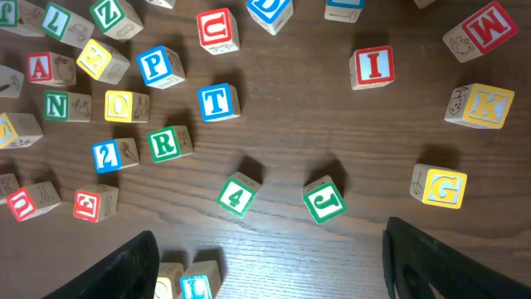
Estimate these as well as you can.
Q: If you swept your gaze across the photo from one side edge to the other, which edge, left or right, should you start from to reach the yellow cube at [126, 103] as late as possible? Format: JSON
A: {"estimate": "right"}
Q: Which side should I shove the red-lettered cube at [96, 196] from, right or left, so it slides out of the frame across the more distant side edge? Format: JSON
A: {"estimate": "left"}
